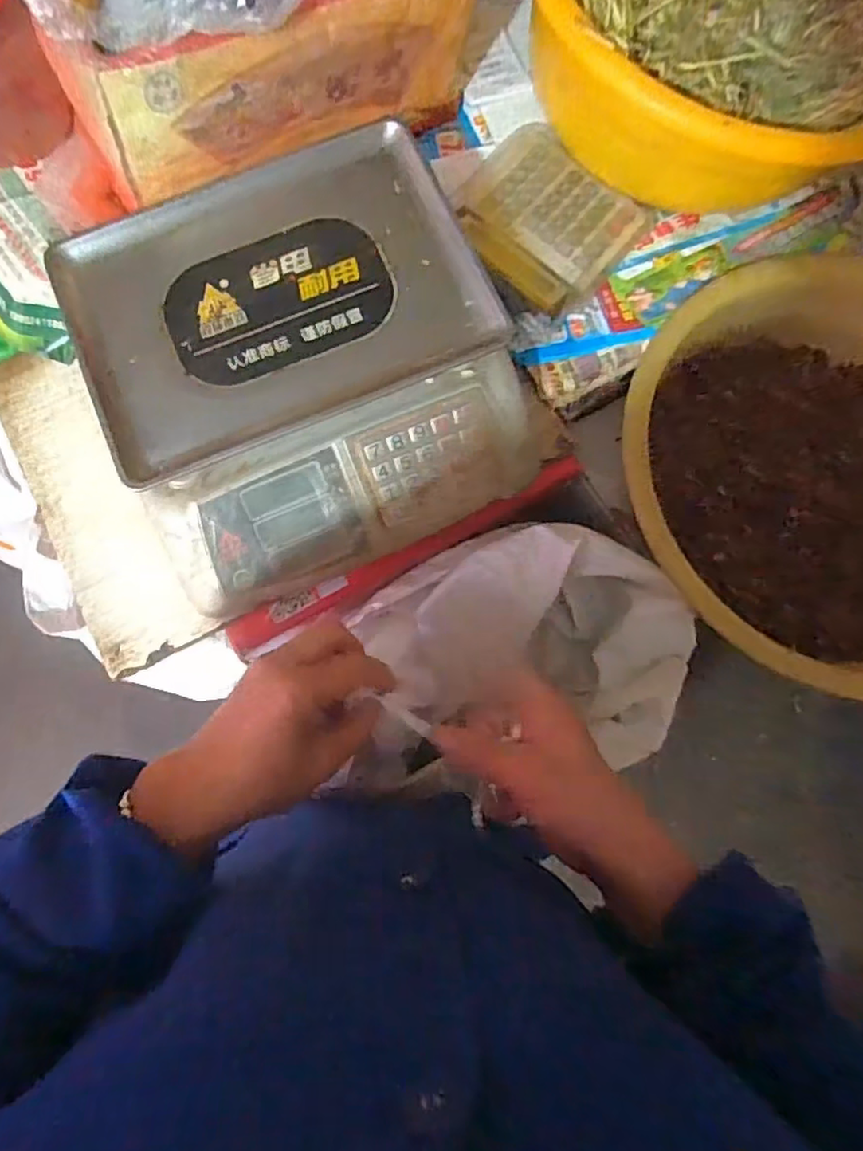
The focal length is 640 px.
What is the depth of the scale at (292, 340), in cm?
59.3
